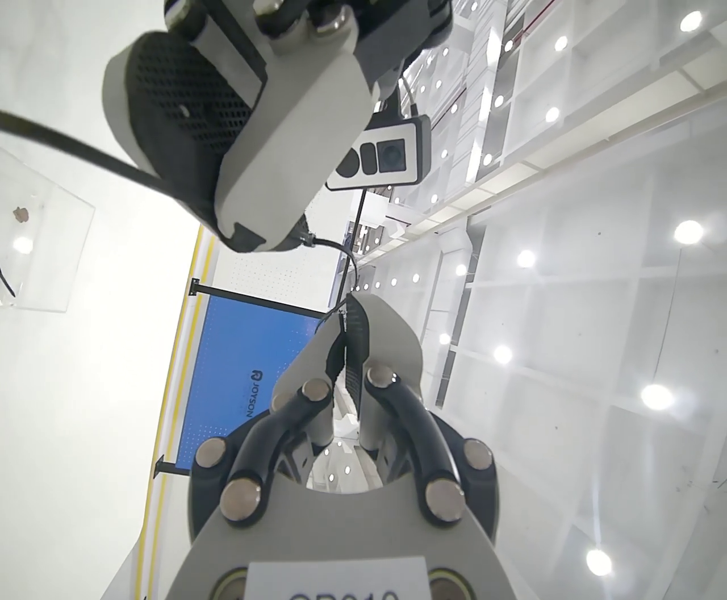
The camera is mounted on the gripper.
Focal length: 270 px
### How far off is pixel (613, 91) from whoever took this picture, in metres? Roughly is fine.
2.06 m

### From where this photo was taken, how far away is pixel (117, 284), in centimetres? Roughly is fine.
36 cm

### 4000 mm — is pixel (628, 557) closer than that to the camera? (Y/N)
Y

